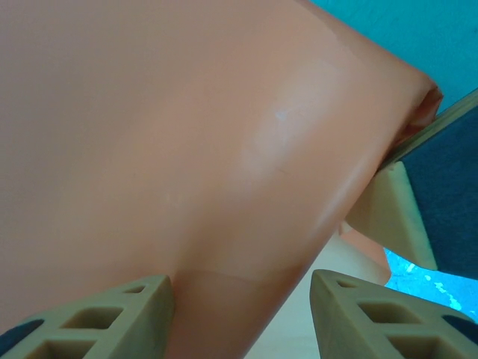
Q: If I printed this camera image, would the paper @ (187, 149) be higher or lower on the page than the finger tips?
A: Higher.
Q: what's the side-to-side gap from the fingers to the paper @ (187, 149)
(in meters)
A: Left by 0.017 meters.
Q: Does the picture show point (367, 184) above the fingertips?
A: Yes.
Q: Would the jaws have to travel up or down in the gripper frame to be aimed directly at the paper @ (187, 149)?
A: Up.
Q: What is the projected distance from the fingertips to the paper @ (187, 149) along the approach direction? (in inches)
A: 0.8 inches.
